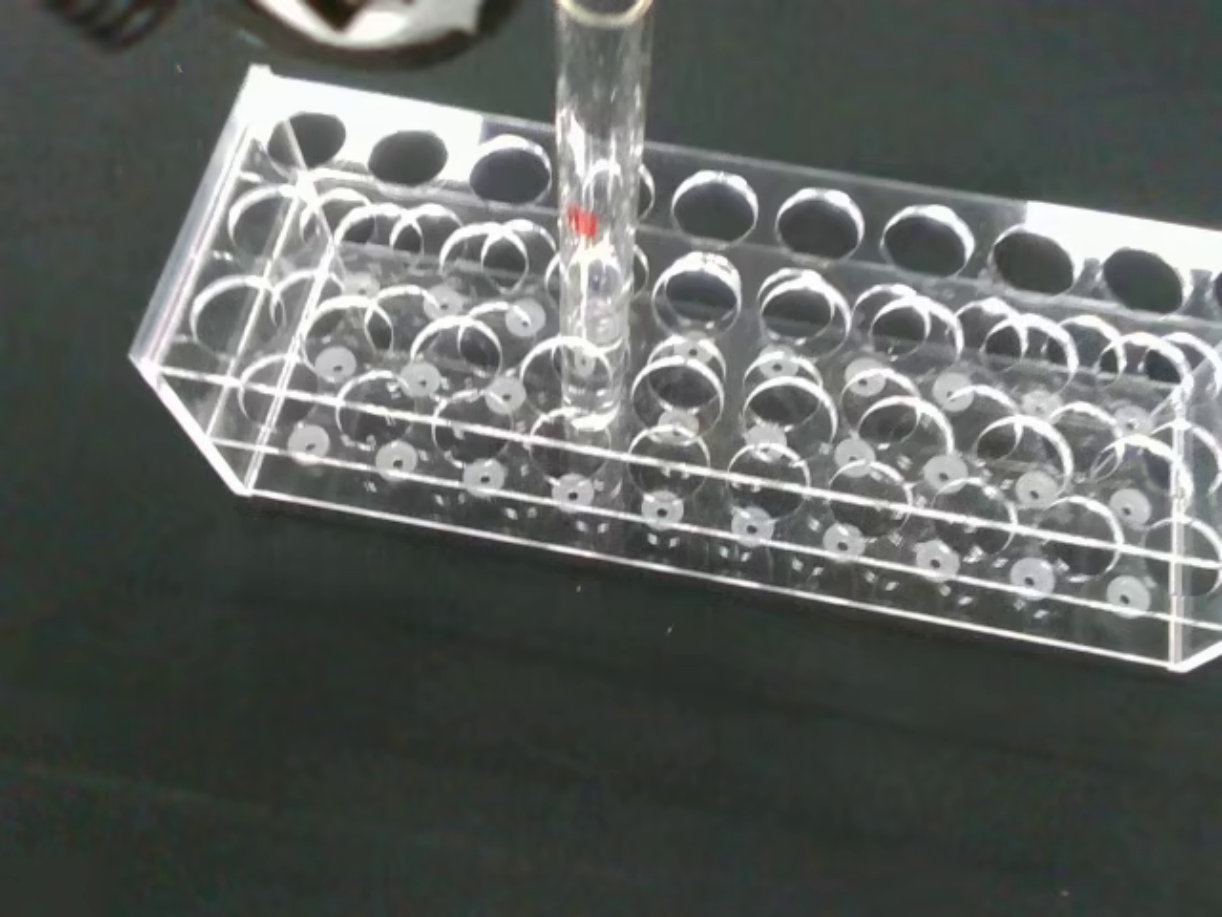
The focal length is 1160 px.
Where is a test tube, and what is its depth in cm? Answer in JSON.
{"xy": [604, 37], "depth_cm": 18.7}
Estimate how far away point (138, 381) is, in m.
0.325
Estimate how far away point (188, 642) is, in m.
0.295
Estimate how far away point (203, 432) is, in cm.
27.6
